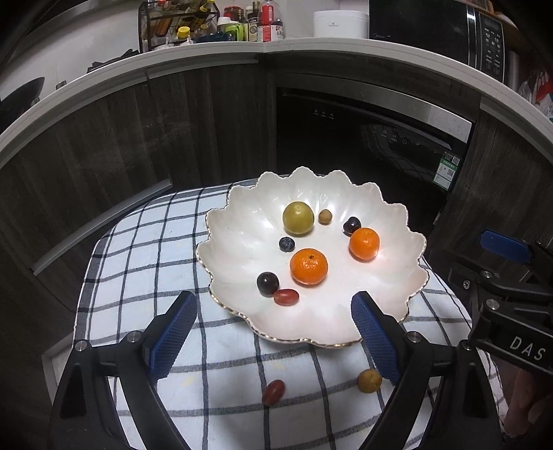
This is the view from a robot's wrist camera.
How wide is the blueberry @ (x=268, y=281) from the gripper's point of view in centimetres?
Maybe 2.7 cm.
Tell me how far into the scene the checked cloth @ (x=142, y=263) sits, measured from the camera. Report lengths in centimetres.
Estimated at 29.4 cm.
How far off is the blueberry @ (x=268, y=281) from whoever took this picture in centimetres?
I'd estimate 24.5 cm.
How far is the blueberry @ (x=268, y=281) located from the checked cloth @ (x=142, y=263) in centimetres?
Looks like 21.0 cm.
